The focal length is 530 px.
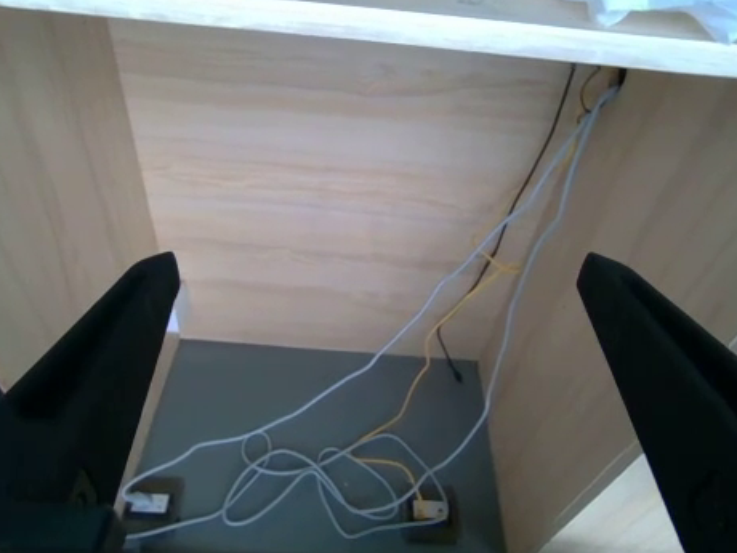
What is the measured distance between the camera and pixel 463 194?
3.104 ft

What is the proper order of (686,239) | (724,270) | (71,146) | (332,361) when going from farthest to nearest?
(332,361) > (71,146) > (686,239) > (724,270)

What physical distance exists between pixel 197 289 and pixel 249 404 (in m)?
0.263

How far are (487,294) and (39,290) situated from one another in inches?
30.99

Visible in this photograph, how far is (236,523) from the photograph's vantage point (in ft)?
3.182

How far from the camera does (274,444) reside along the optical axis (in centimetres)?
106.8

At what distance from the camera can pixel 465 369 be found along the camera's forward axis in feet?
4.022

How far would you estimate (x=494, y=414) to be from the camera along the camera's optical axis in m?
1.118

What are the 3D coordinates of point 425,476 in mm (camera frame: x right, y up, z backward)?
(110, -394, -1056)

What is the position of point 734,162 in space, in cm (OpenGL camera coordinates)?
(35.8, 11.1, -55.2)

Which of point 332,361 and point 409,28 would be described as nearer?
point 409,28

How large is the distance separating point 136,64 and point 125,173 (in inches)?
6.57

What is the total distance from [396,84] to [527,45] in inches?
20.91

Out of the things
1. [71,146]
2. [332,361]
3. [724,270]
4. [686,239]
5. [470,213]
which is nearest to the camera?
[724,270]

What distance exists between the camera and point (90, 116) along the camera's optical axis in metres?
0.726

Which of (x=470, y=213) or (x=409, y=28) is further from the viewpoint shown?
(x=470, y=213)

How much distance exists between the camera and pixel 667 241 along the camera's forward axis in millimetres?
638

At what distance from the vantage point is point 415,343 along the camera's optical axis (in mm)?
1206

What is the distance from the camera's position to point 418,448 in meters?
1.097

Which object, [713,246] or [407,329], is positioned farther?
[407,329]

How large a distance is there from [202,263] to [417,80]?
53.5cm

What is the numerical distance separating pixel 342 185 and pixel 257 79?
22.2cm

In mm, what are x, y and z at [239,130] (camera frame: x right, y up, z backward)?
(-207, 231, -862)
